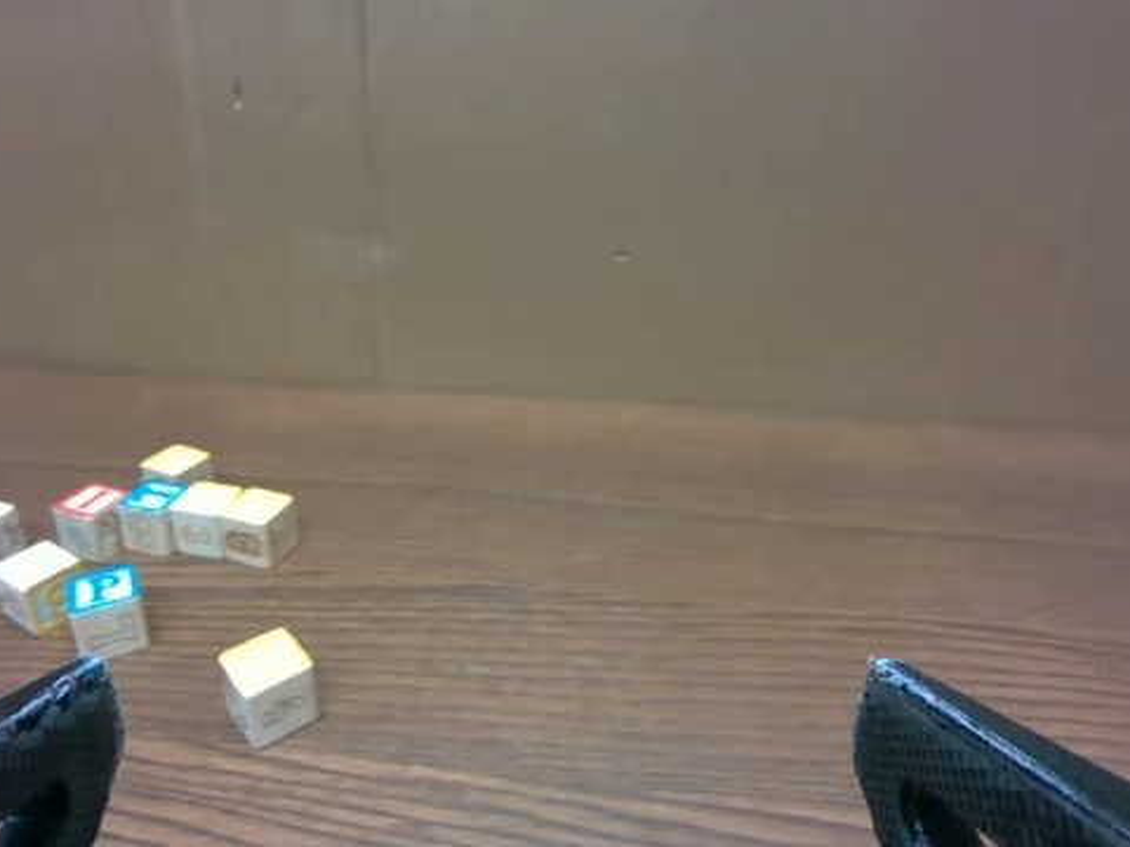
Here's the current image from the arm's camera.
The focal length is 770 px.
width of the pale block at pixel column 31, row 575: 4.3 cm
